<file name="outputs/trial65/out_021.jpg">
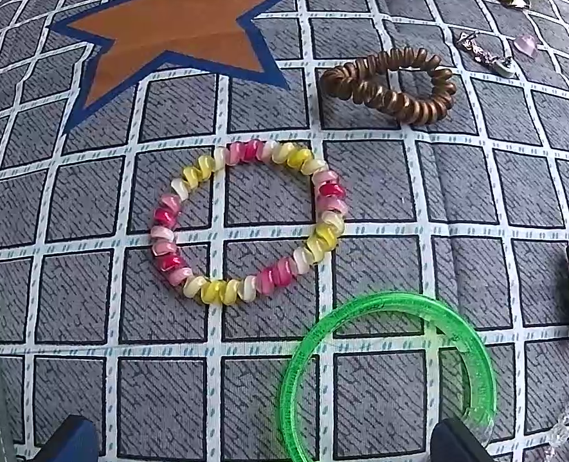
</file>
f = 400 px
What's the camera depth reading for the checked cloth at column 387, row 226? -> 5.9 inches from the camera.
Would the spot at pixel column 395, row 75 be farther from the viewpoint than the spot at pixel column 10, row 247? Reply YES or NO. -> YES
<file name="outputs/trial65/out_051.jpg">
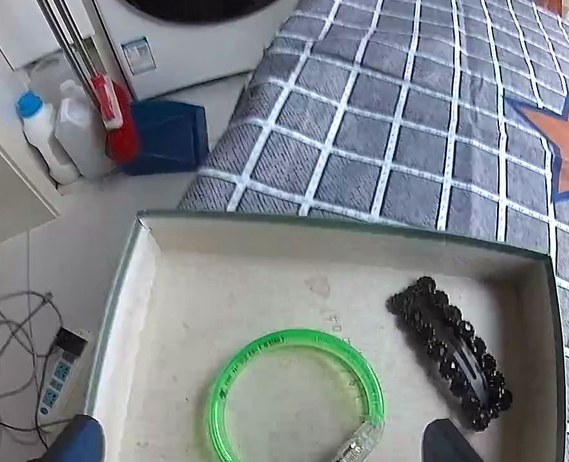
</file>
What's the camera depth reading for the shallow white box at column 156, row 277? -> About 8.1 inches.
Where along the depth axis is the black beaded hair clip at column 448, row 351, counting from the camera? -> The camera is 6.8 inches from the black beaded hair clip at column 448, row 351.
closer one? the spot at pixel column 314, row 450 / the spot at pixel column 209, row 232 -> Should be the spot at pixel column 314, row 450.
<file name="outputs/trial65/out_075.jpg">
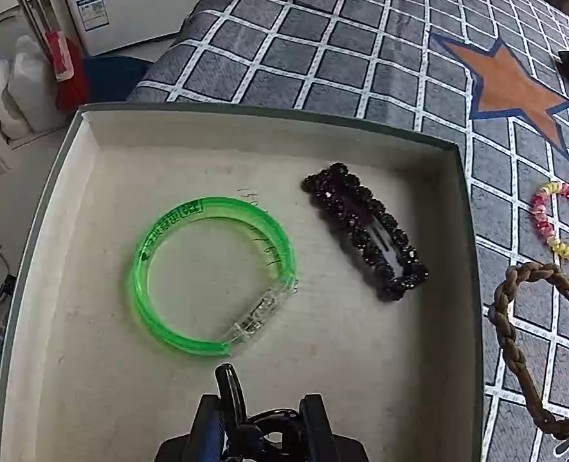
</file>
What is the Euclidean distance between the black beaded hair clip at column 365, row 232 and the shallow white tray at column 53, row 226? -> Just about 6.3 inches.
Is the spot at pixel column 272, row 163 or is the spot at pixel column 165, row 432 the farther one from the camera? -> That would be the spot at pixel column 272, row 163.
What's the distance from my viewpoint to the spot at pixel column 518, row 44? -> It's about 13.5 inches away.
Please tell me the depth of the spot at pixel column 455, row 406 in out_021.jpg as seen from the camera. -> 5.0 inches, roughly.
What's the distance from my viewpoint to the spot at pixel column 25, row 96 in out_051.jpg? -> About 30.7 inches.
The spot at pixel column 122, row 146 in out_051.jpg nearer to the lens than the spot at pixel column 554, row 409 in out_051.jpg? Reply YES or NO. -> NO
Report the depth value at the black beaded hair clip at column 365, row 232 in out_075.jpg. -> About 7.9 inches.
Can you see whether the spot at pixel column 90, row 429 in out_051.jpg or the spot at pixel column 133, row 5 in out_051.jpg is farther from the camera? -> The spot at pixel column 133, row 5 in out_051.jpg, by depth.
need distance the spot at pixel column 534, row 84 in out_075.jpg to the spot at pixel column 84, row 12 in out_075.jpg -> ~40.1 inches
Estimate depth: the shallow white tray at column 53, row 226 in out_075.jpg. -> I'd say 7.0 inches.
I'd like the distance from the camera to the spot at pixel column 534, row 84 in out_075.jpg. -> Somewhere near 12.3 inches.
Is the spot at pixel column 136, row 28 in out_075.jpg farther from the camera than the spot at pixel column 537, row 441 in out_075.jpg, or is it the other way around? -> The spot at pixel column 136, row 28 in out_075.jpg is the more distant one.
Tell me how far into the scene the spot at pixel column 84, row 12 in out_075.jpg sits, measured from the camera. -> Depth: 33.2 inches.
